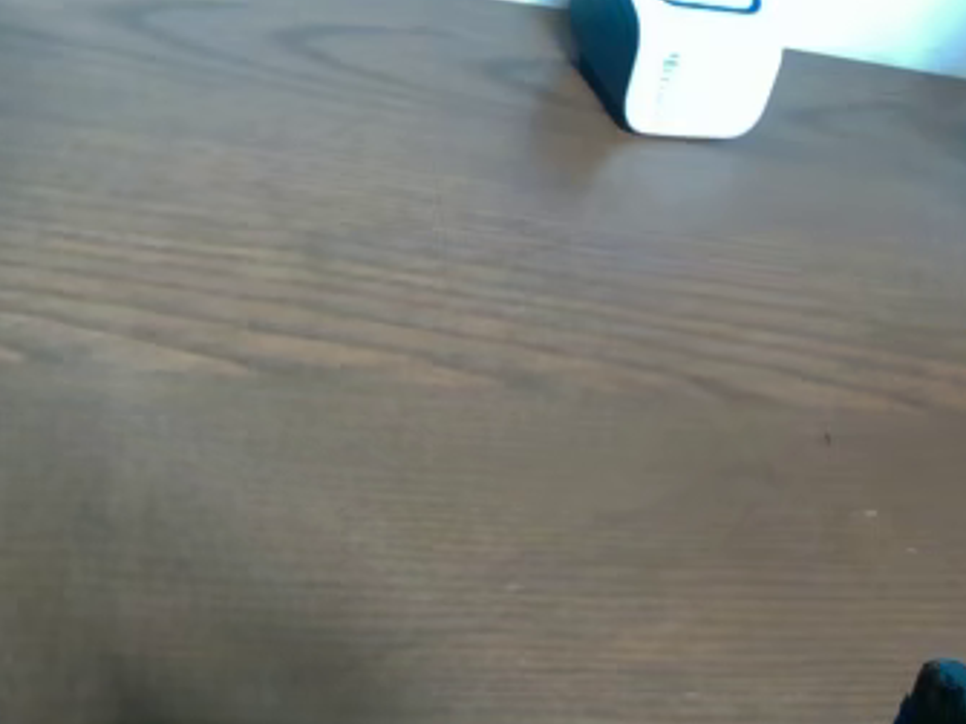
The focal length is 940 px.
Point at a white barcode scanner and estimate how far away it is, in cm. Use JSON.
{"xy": [673, 10], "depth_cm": 46.7}
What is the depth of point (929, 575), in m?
0.322
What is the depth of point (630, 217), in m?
0.443
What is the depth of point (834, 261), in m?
0.456
